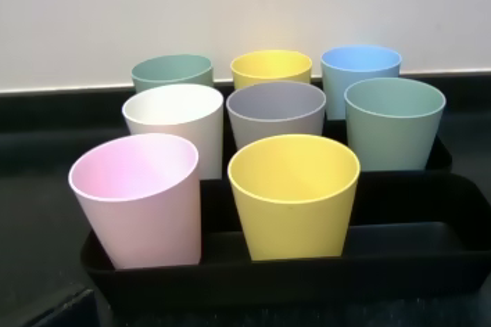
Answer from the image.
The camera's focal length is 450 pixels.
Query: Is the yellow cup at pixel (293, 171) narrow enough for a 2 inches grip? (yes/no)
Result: No.
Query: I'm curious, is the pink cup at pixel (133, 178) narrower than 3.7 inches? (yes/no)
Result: Yes.
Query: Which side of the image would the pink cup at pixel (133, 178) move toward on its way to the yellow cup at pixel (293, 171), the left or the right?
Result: Right.
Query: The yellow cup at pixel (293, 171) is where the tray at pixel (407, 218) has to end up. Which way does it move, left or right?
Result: Left.
